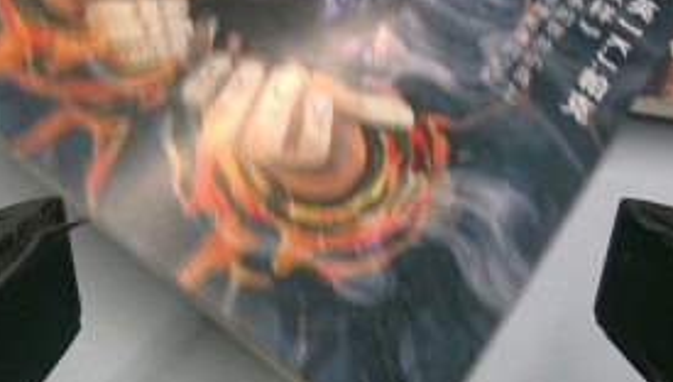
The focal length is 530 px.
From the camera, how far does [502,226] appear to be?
12.7 centimetres

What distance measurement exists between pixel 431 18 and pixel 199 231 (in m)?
0.09

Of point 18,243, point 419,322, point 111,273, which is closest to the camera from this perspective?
point 18,243

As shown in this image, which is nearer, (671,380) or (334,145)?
(671,380)

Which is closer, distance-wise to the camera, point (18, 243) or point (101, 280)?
point (18, 243)

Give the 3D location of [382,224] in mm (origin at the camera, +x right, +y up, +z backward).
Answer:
(10, -8, -122)

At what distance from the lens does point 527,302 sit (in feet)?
0.48

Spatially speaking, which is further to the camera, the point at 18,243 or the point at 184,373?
the point at 184,373

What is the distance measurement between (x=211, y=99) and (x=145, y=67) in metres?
0.02

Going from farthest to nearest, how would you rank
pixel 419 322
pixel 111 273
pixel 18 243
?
pixel 111 273 → pixel 419 322 → pixel 18 243

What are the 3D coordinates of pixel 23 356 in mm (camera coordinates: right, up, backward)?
(-43, -23, -69)

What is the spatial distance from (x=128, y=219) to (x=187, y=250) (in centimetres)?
1.5

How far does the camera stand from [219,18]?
0.14m

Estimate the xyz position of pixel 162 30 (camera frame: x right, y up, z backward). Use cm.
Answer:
(-4.4, 4.0, -13.3)

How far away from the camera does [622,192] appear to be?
0.17 m

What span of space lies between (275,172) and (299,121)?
0.01 m

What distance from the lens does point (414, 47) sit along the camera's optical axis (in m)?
0.14

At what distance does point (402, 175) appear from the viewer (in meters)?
0.13

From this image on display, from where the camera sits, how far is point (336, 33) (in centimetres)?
14.2

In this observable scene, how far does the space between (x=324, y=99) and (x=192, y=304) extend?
62 mm

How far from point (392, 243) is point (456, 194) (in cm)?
2.1

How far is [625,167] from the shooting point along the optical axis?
0.568 ft

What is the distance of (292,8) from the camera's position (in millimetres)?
142
